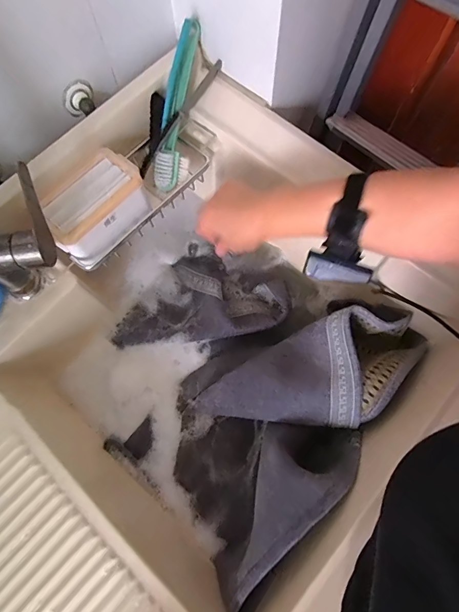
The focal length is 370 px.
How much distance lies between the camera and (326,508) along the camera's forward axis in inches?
15.22

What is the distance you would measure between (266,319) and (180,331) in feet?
0.425

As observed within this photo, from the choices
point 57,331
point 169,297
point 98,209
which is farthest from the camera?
point 169,297

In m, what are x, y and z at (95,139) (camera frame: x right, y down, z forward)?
(-0.173, -0.214, 0.473)

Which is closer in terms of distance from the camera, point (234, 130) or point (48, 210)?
point (48, 210)

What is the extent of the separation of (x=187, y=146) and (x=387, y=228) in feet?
1.026

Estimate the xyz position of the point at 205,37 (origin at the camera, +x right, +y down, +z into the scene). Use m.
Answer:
(-0.032, -0.354, 0.486)

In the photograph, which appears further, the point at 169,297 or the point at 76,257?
the point at 169,297

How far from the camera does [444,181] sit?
1.003ft

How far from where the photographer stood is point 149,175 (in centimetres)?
50.9

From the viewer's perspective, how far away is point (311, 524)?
381mm

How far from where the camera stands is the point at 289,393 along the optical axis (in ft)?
1.502

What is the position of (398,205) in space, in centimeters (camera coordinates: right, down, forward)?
(15.1, -9.0, 32.9)

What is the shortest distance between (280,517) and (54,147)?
0.502m

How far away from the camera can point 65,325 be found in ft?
1.603

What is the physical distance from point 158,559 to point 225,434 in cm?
16.8

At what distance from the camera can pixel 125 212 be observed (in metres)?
0.489

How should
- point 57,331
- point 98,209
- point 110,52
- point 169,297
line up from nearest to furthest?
point 98,209, point 57,331, point 169,297, point 110,52

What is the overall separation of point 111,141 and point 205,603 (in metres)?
0.548

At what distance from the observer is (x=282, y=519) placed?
388mm

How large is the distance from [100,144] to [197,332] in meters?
0.283

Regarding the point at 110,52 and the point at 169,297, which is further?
the point at 110,52

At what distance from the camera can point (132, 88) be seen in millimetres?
479
